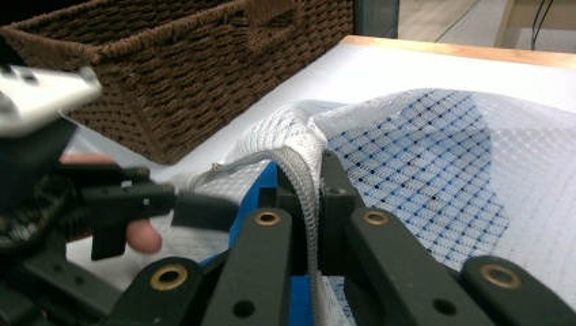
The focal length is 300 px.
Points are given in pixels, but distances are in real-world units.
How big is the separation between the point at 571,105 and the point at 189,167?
349 mm

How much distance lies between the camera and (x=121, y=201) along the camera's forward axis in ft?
0.521

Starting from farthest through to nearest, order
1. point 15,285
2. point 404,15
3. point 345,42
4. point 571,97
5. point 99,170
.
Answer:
point 404,15, point 345,42, point 571,97, point 99,170, point 15,285

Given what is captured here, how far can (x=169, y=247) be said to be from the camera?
0.206 meters

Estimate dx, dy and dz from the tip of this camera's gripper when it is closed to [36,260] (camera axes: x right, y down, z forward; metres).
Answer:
(-0.107, 0.032, 0.002)

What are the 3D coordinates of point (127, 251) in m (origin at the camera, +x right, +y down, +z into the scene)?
(-0.122, 0.068, 0.223)

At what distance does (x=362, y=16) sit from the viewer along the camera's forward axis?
161.2 cm

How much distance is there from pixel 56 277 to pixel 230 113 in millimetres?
244

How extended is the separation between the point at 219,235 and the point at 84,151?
25.5cm

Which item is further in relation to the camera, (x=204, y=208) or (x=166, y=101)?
(x=166, y=101)

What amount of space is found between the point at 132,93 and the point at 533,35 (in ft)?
4.981

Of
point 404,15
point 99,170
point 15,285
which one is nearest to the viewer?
point 15,285

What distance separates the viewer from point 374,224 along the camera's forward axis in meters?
0.069

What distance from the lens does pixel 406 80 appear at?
13.52 inches

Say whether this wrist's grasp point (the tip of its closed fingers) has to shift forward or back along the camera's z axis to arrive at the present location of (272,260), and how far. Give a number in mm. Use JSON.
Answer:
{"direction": "back", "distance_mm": 53}

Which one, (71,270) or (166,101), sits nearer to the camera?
(71,270)

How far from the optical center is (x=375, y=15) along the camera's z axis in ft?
5.660

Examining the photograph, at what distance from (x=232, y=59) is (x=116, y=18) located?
255mm

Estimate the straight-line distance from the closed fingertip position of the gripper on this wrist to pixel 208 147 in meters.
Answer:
0.218

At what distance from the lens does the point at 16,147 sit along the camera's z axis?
117mm

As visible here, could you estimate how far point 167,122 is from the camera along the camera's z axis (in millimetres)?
277

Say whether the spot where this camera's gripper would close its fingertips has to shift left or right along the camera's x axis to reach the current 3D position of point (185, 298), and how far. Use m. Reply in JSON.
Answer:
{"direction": "left", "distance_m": 0.027}

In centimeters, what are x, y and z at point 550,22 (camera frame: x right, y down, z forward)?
(100.9, -53.8, 112.7)

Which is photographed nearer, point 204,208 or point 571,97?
point 204,208

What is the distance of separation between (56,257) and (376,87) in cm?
32.4

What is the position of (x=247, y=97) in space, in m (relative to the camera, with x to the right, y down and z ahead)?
(-0.047, -0.077, 0.347)

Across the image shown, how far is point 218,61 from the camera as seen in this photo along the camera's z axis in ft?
0.979
